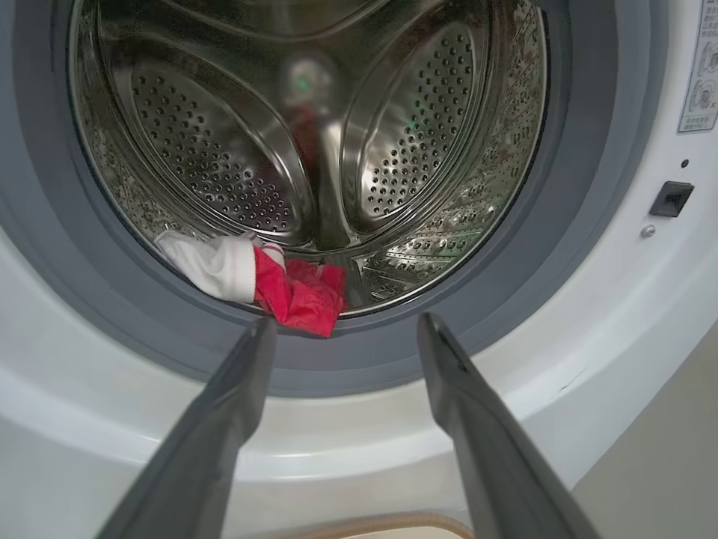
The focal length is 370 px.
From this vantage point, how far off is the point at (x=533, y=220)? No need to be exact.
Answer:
24 centimetres
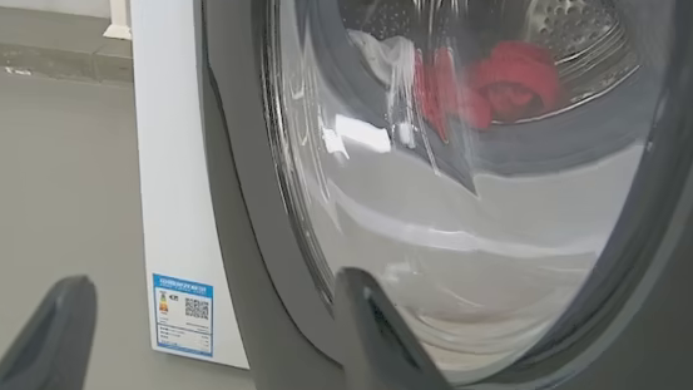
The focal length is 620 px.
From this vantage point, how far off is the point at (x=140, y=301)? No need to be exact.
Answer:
75 centimetres
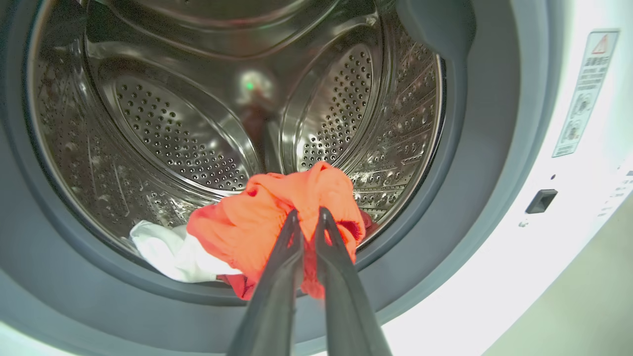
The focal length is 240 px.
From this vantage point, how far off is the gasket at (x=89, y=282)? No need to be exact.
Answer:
15 centimetres
